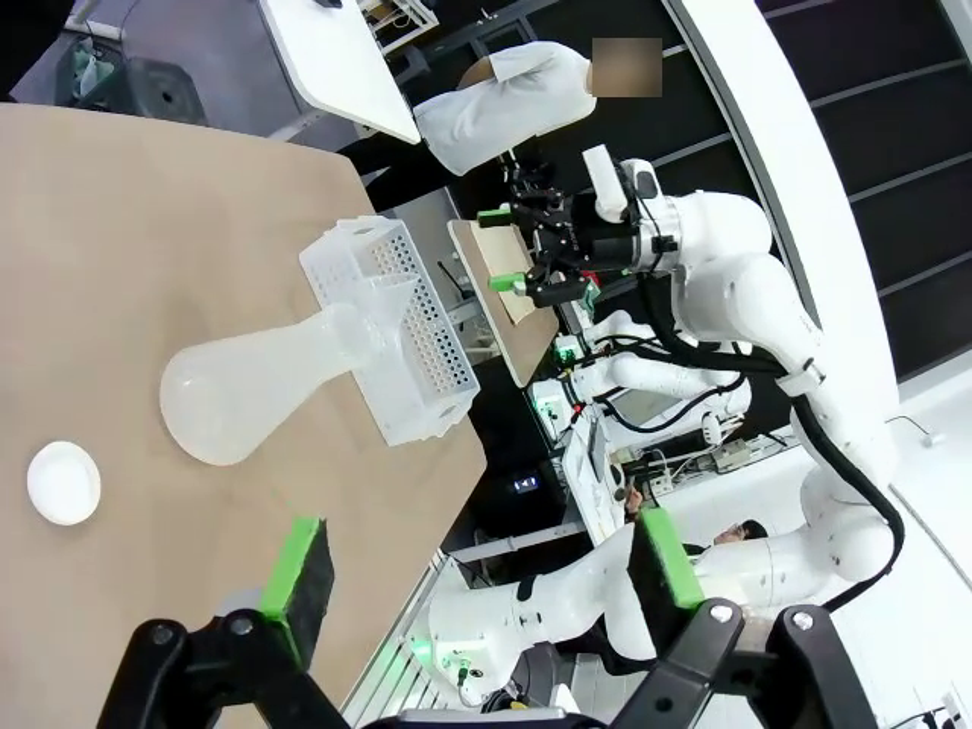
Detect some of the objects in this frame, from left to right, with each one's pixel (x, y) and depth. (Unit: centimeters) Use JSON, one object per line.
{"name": "white round lid", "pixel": [63, 479], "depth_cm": 27.3}
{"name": "gray trash bin", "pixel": [67, 85], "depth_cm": 111.8}
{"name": "translucent plastic bottle", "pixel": [220, 400], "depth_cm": 44.0}
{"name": "white desk", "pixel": [333, 59], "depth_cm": 99.0}
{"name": "white plastic basket", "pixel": [421, 389], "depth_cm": 82.6}
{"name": "white desk", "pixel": [602, 515], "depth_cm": 206.9}

